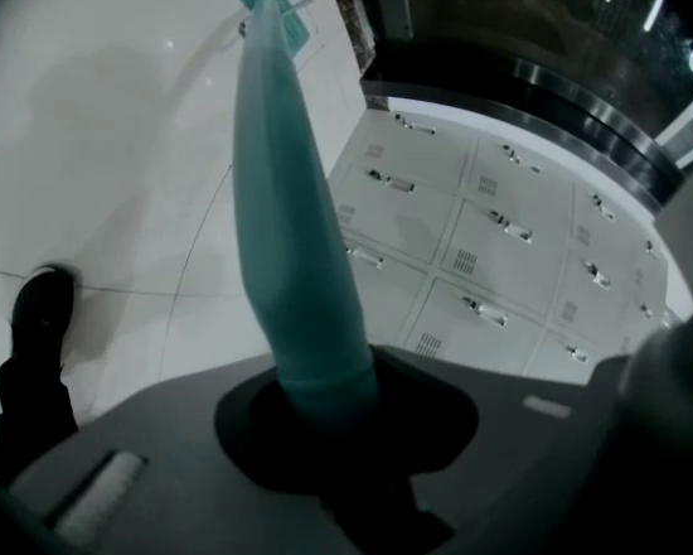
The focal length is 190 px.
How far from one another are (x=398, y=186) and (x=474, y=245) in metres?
0.304

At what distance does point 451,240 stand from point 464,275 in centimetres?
11.1

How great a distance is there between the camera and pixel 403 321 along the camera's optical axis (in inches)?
21.63

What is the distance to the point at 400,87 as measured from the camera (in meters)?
0.463

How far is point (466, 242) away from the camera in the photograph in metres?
0.513

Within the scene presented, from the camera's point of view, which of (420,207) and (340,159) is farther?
(340,159)

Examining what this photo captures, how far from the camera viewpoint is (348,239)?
0.611 metres

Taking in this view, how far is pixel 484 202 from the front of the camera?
500mm

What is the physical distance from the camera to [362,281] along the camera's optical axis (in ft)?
1.939

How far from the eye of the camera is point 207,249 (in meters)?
0.370

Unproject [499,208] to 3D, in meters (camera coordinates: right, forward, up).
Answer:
(0.485, 0.486, 0.204)

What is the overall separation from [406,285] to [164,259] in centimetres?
60.5

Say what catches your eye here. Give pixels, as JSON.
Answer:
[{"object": "dark shoe", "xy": [42, 310]}]

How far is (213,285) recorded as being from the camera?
0.426m

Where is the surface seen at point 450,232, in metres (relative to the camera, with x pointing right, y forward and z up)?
(0.316, 0.528, 0.130)

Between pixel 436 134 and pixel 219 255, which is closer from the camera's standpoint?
pixel 219 255

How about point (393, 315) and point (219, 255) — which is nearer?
point (219, 255)

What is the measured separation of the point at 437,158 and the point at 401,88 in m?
0.284
